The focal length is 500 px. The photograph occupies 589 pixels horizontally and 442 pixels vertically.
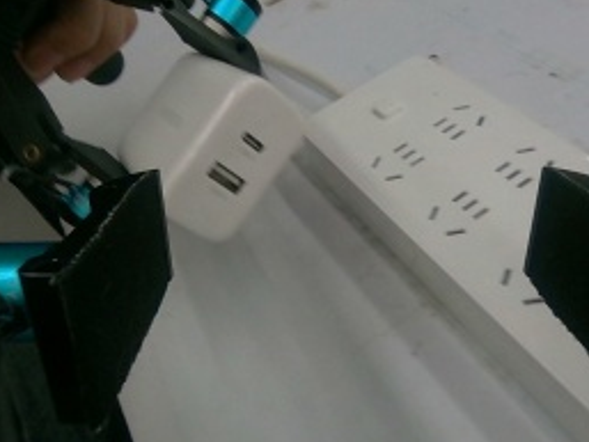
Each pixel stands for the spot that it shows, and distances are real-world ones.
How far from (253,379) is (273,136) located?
0.112 m

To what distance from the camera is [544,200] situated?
107 mm

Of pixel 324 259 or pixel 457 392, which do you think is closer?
pixel 457 392

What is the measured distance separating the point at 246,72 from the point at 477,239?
0.111 meters

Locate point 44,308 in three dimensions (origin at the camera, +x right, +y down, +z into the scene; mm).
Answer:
(-36, 13, 73)

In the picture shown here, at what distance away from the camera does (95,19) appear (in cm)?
20.6

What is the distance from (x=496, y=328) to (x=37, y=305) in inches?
6.14

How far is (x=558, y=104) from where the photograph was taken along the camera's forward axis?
0.894 ft

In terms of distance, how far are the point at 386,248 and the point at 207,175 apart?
0.112 m

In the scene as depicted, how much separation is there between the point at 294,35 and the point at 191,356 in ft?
0.846

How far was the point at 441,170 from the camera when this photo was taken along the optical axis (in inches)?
8.89

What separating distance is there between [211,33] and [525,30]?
243mm

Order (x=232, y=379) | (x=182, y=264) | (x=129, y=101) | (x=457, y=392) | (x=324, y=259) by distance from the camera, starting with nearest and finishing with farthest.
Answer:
1. (x=457, y=392)
2. (x=232, y=379)
3. (x=324, y=259)
4. (x=182, y=264)
5. (x=129, y=101)

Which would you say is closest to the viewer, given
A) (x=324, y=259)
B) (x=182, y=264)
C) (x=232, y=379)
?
(x=232, y=379)

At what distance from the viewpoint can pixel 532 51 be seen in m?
0.304

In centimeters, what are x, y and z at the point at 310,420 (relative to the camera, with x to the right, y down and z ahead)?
(0.7, 8.1, 20.1)

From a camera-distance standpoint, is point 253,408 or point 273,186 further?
point 273,186

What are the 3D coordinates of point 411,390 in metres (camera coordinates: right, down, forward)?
(0.047, 0.068, 0.197)

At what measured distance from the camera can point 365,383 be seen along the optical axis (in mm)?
204

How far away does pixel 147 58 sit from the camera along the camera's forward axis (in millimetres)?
418

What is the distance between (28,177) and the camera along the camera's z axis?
6.50 inches

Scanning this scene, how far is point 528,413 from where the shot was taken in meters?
0.181
